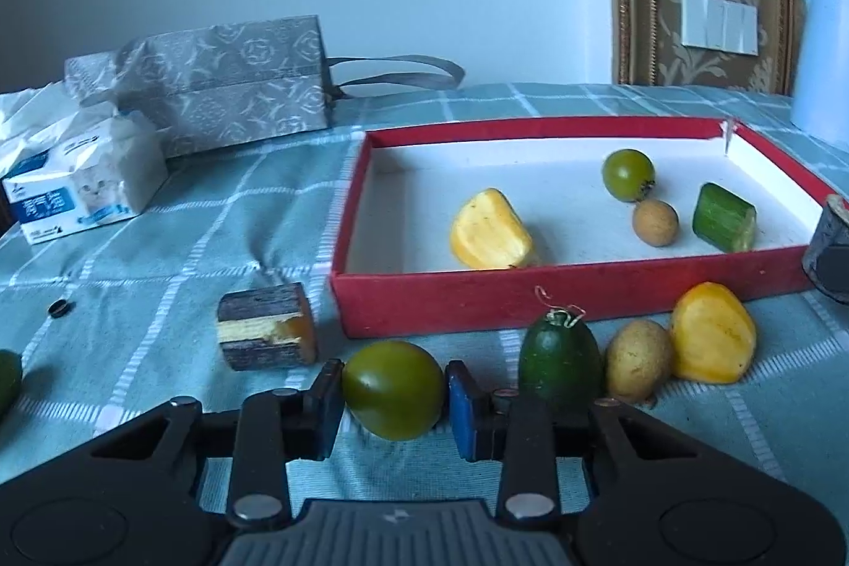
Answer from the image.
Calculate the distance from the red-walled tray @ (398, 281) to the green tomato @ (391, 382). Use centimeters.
5.5 cm.
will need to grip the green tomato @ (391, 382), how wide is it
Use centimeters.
3.0 cm.
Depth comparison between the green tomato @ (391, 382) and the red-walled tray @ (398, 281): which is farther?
The red-walled tray.
